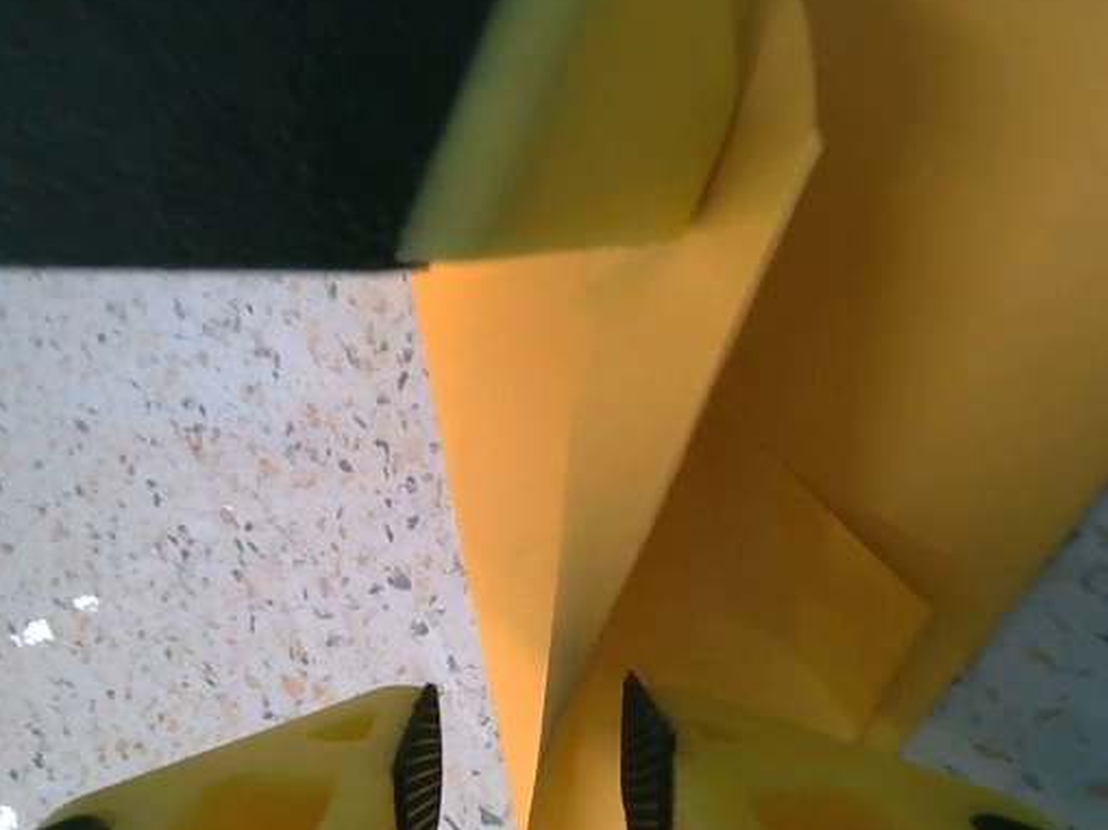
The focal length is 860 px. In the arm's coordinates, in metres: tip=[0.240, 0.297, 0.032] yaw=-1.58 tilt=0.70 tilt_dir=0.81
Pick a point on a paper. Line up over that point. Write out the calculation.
Paper: at (865, 273)
Spot straight below the gripper: (624, 672)
Gap right in the image ≈ 0.032 m
Gap up in the image ≈ 0.049 m
Image right, in the arm's axes = (cos(yaw), sin(yaw)) = (cos(-1.58), sin(-1.58)) = (-0.009, -1.000)
Image up, in the arm's axes = (-sin(yaw), cos(yaw)) = (1.000, -0.009)
Move = gap right * image right + gap up * image up = 0.032 * (-0.009, -1.000) + 0.049 * (1.000, -0.009) = (0.049, -0.032) m
Goal = tip + move = (0.240, 0.297) + (0.049, -0.032) = (0.289, 0.265) m
Length of the move = sqrt(0.049^2 + (-0.032)^2) = 0.059 m
Lined up to begin with (within 0.02 m)? 0.059 >= 0.02, so no
